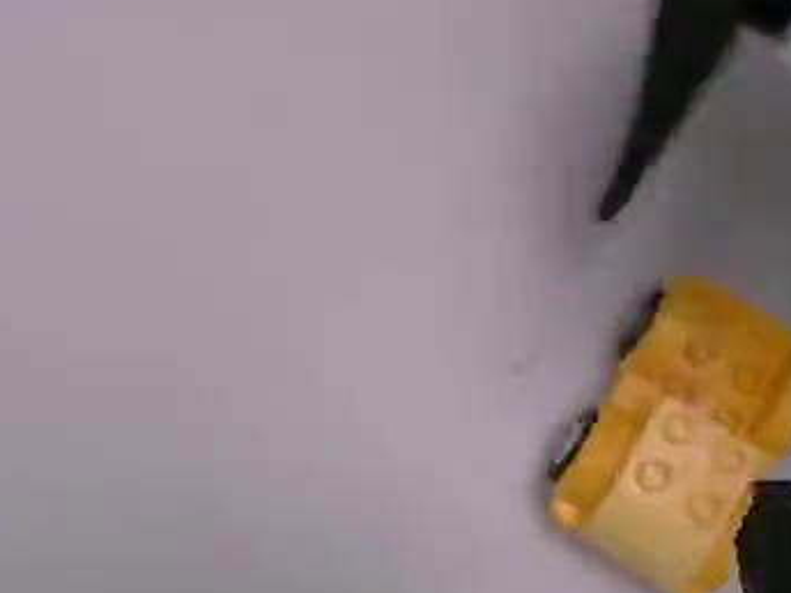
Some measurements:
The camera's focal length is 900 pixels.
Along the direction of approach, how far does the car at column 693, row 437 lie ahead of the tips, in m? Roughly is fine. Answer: about 0.14 meters
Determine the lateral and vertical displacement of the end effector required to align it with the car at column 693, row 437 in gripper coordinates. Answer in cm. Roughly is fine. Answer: 11 centimeters to the right, then 10 centimeters down
